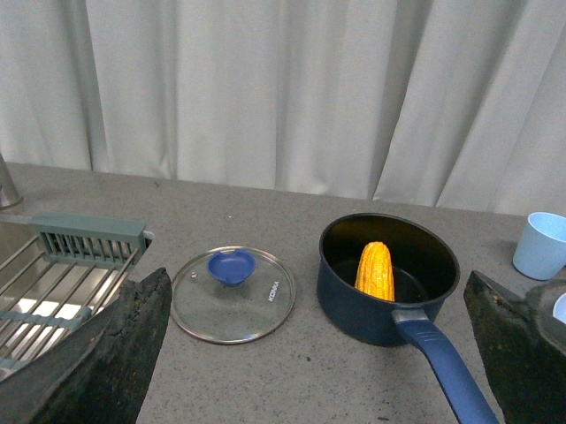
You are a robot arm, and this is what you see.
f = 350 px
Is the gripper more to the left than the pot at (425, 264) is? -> yep
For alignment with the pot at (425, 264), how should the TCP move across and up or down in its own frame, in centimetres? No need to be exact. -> right 19 centimetres / down 23 centimetres
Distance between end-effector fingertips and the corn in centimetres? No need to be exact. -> 34 centimetres
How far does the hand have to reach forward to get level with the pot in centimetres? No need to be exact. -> 31 centimetres
